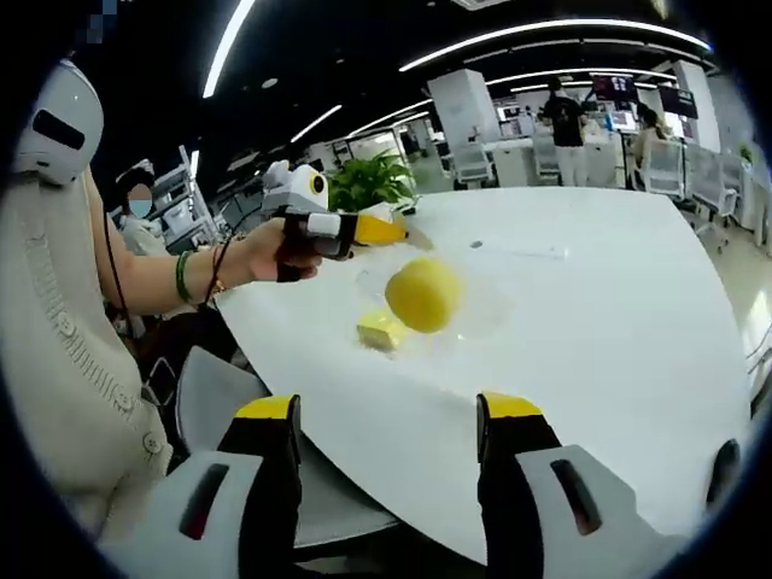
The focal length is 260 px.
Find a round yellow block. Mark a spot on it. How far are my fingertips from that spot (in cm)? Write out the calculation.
Where the fingertips would meet: at (409, 389), depth ≈ 12.8 cm
Round yellow block: at (425, 290), depth ≈ 23.9 cm
Forward = object depth − fingertip depth = 23.9 − 12.8 = 11.1 cm
Right of the fingertips ≈ 2.4 cm
Down from the fingertips ≈ -5.1 cm
Distance = √(forward² + right² + down²) = √(11.1² + 2.4² + (-5.1)²) = 12.4 cm
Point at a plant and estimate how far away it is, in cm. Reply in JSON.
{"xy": [363, 183], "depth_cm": 86.1}
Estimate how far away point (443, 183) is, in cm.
524.7
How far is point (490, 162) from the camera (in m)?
2.820
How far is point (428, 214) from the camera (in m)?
1.041
